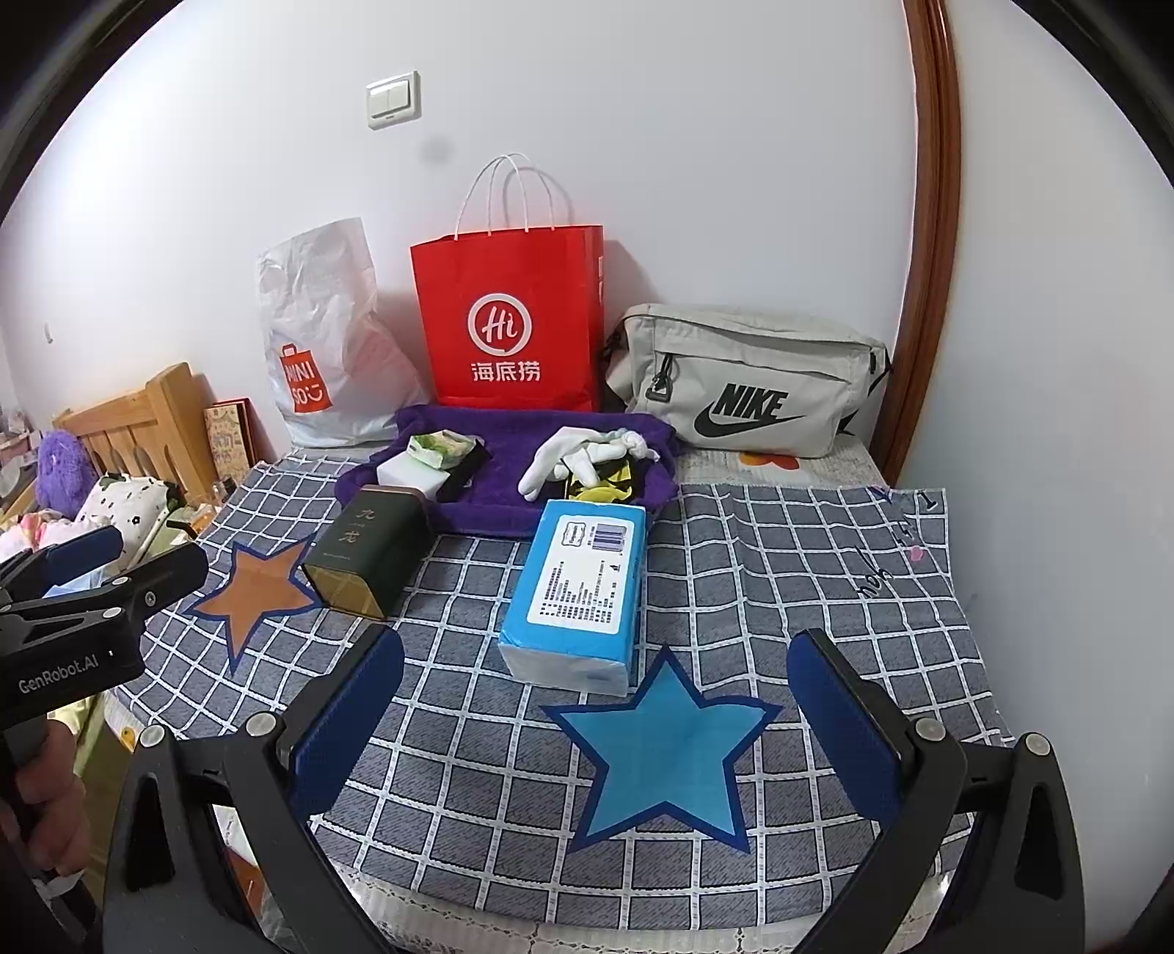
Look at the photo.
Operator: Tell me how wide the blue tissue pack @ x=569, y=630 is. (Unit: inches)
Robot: About 3.6 in.
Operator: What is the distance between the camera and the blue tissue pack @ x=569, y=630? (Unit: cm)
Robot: It's 29.9 cm away.
